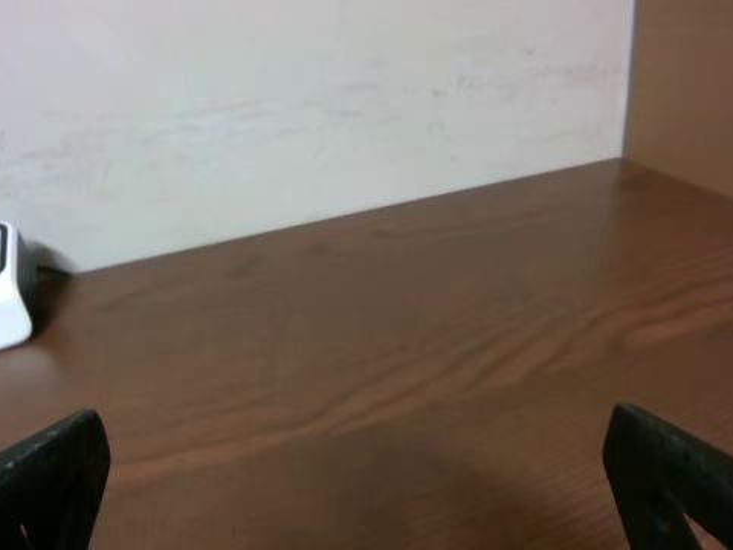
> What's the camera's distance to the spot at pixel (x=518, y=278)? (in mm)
The depth is 456 millimeters.
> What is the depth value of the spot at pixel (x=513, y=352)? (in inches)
Somewhere near 14.6 inches.
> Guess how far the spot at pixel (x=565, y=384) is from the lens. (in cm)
Roughly 33.6 centimeters.
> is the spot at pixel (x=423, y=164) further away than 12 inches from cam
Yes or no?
Yes.
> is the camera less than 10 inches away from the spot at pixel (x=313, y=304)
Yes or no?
No.
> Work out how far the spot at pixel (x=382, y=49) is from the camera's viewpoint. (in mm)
The depth is 550 millimeters.
